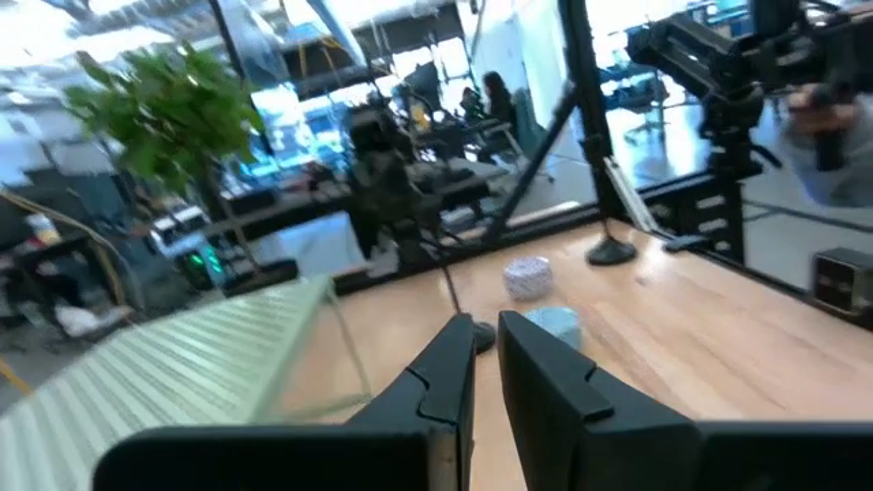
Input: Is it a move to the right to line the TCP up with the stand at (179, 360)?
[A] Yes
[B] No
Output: [B]
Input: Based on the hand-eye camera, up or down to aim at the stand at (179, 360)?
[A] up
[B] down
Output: [B]
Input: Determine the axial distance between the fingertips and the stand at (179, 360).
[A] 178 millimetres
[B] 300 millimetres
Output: [A]
